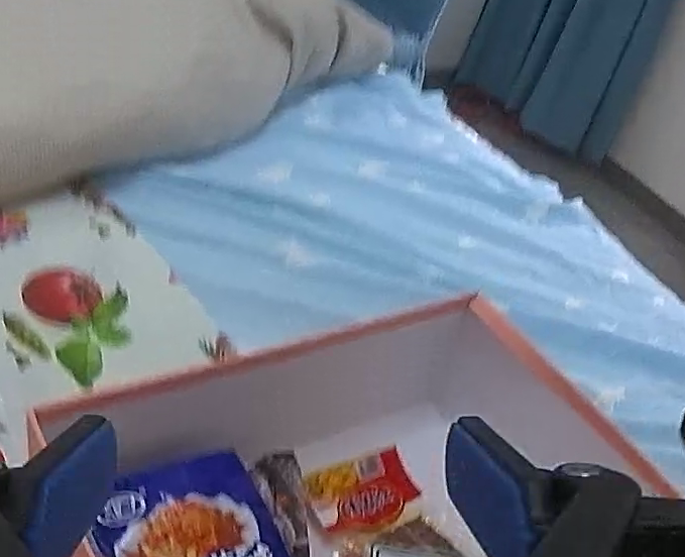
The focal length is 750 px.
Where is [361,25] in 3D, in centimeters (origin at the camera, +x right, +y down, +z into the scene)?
(3.0, -35.5, 102.1)

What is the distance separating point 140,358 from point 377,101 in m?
0.617

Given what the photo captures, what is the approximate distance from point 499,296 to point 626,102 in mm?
1808

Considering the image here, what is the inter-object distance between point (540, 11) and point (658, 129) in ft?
1.806

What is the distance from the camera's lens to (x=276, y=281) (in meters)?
0.679

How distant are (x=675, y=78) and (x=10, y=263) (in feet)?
7.176

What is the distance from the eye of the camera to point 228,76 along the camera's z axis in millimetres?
817

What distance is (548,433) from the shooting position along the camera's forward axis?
521 millimetres

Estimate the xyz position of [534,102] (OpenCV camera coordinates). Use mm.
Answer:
(645, -581, 2417)

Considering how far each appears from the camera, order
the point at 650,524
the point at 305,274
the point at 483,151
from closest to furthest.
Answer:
the point at 650,524
the point at 305,274
the point at 483,151

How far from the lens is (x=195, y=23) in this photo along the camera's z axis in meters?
0.819

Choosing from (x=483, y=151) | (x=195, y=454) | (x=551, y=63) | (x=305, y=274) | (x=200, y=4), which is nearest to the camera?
(x=195, y=454)

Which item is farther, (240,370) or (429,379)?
(429,379)

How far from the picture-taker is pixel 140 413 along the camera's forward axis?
1.378 feet

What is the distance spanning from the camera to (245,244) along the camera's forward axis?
706mm

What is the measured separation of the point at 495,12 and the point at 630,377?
6.650 feet

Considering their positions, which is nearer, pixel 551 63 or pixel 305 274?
pixel 305 274

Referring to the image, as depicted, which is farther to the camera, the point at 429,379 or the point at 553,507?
the point at 429,379

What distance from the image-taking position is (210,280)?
65.4 cm

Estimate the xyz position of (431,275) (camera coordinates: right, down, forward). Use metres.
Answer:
(0.089, -0.002, 0.750)

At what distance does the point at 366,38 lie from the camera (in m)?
1.040

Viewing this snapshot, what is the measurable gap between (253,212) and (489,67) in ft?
6.593

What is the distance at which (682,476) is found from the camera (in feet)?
2.024
